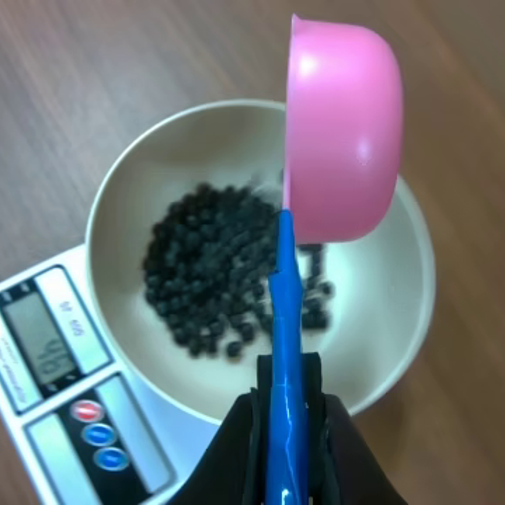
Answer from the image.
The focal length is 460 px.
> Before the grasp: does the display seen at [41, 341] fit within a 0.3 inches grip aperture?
nope
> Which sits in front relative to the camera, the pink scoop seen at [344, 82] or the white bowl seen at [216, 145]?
the pink scoop
